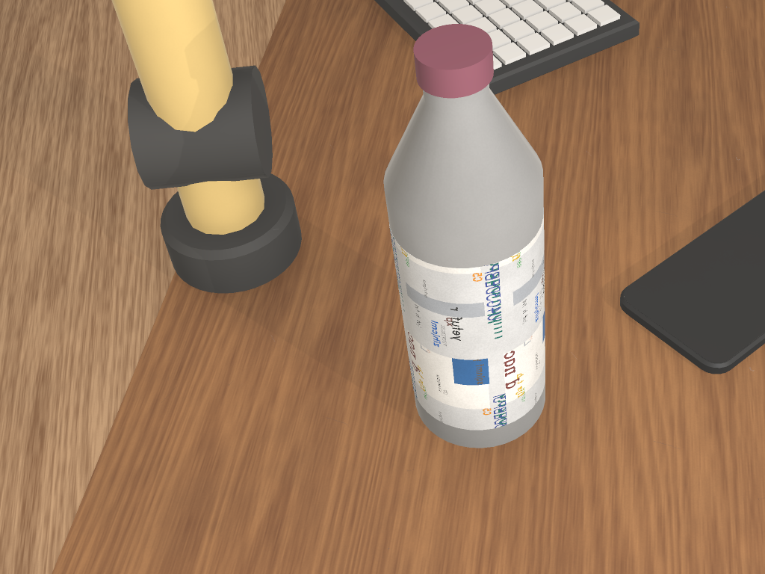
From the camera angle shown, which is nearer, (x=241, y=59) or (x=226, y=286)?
(x=226, y=286)

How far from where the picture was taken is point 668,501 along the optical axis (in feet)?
1.710

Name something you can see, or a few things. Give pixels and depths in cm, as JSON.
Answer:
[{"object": "bottle", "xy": [468, 248], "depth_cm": 45.4}]

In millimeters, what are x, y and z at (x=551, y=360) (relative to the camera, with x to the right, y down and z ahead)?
(89, 39, 587)

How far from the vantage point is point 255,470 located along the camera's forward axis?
0.559 meters

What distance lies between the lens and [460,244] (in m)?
0.452

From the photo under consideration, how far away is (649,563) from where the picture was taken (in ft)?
1.643

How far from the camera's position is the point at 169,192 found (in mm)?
718

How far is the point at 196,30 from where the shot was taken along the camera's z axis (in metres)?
0.536

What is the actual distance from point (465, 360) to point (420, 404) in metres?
0.060

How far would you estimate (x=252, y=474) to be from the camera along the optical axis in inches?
21.97

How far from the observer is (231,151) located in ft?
1.904

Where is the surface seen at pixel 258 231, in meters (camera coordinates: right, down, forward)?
(-0.070, -0.031, 0.630)

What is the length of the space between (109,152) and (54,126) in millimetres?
57

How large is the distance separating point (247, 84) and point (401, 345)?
161mm

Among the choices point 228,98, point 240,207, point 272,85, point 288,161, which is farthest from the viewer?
point 272,85

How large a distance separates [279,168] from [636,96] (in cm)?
23.8

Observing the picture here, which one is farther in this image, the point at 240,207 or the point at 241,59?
the point at 241,59
